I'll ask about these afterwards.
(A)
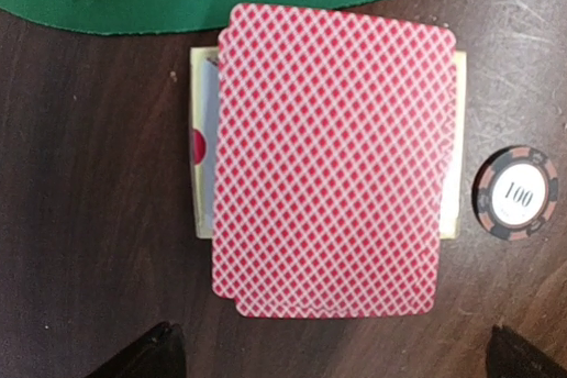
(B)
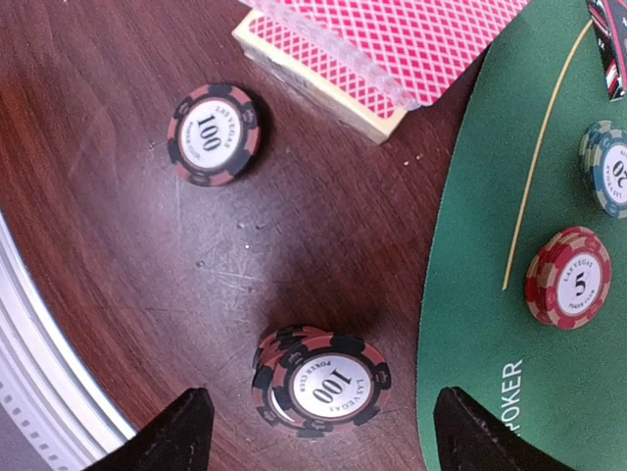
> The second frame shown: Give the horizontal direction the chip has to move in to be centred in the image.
right
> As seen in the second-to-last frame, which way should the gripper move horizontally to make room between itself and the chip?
left
